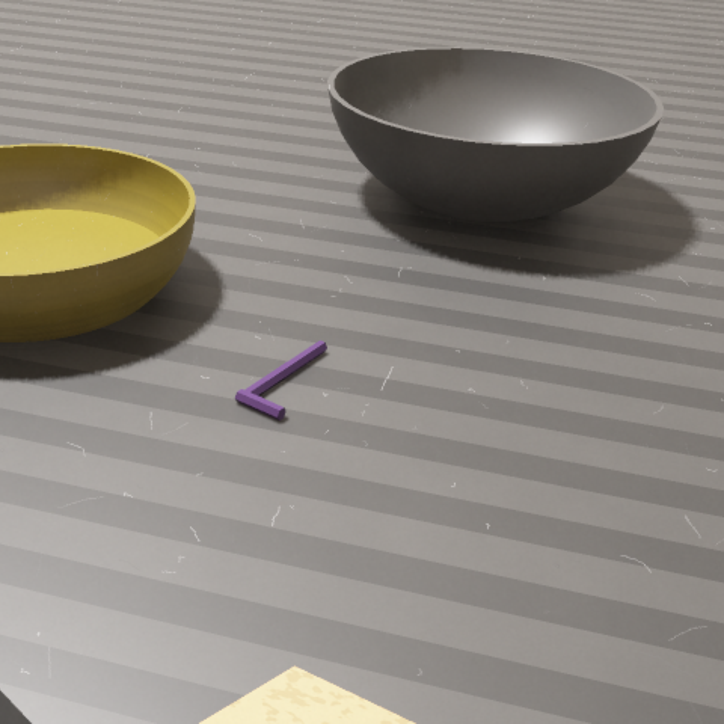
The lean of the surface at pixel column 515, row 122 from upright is 43 degrees.
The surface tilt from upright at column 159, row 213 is 26 degrees.
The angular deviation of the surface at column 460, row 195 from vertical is 37 degrees.
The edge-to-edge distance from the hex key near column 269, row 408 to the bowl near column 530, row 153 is 4.2 inches.
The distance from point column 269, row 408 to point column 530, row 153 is 6.5 inches.
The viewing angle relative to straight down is 59 degrees.
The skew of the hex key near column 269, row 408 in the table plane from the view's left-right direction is 56 degrees.
